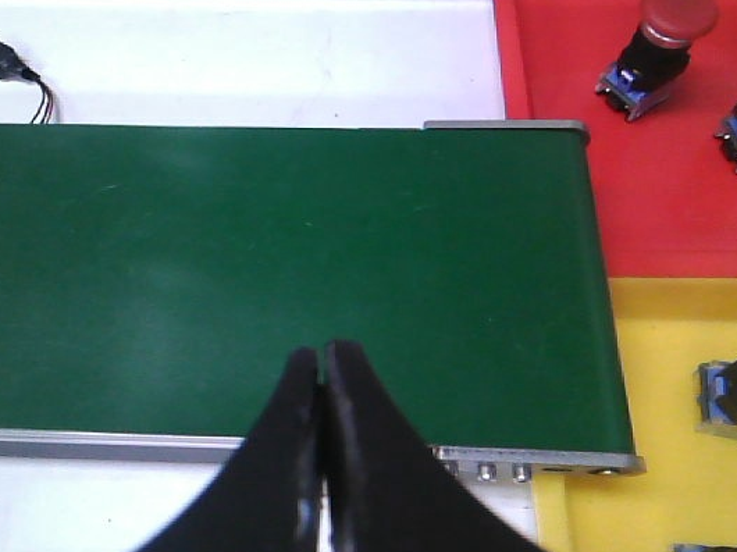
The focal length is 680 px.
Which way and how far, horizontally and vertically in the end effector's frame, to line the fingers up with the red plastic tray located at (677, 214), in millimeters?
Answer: Right: 190 millimeters / down: 59 millimeters
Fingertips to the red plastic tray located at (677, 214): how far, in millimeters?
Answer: 314 millimeters
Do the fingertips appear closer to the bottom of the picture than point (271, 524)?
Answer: No
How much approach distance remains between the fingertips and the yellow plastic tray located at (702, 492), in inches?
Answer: 6 inches
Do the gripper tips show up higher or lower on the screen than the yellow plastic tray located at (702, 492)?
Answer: Higher
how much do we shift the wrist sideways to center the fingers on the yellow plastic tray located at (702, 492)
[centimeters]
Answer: Right: 17 centimeters
